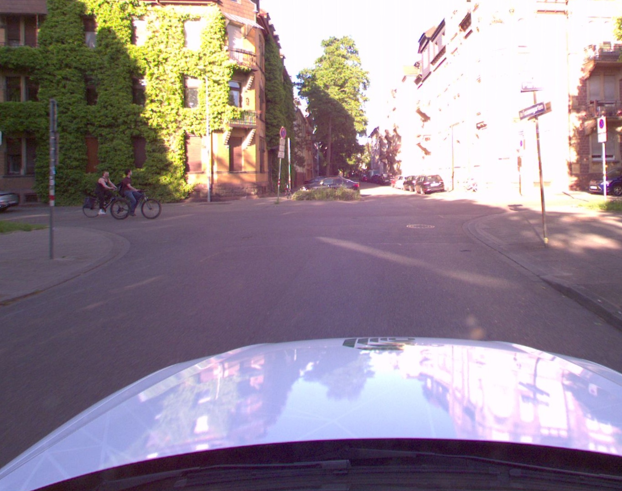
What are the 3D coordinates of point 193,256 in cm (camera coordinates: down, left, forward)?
(14, 214, 882)

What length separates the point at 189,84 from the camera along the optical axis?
25.6 m

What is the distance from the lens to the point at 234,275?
6.97 m

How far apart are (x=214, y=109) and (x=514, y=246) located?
67.8 feet

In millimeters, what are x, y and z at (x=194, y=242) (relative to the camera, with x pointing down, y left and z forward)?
(-119, 2550, 10585)

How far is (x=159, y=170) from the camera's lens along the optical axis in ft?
85.5

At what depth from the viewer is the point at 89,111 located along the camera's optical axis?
82.4 feet

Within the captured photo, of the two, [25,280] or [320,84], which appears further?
[320,84]

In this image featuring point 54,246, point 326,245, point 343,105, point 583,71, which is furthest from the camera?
point 343,105

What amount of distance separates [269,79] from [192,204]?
1163 cm

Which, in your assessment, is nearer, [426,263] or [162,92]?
[426,263]

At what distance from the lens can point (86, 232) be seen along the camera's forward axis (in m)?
13.8

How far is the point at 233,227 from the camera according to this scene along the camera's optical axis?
13.1m

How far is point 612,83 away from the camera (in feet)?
81.0

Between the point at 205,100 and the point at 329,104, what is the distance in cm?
2265

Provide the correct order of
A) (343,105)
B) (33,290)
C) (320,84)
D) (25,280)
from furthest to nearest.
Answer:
(343,105) > (320,84) > (25,280) > (33,290)

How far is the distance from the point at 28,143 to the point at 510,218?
84.6ft

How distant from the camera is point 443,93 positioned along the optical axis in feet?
123

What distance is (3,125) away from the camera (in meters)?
24.8

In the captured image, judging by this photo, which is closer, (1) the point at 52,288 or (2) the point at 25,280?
(1) the point at 52,288

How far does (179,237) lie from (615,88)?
2783 cm

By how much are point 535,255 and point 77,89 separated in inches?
1025

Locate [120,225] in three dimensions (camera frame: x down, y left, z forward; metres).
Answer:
(-0.74, 5.96, 15.22)
